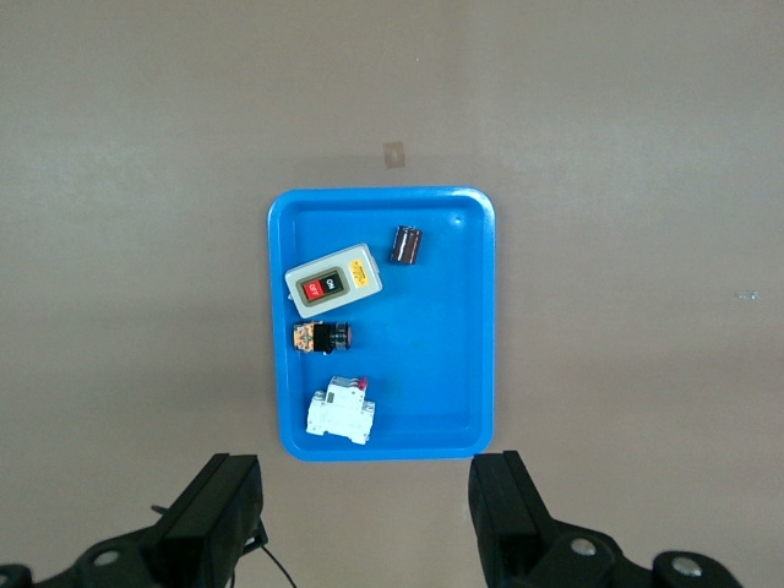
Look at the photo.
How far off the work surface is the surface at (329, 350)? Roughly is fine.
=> Its height is 3 centimeters.
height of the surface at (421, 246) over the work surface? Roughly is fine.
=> It's 0 centimeters up.
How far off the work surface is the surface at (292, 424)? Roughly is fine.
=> Its height is 3 centimeters.
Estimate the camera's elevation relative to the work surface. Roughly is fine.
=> It's 59 centimeters up.
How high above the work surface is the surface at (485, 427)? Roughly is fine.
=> Its height is 3 centimeters.
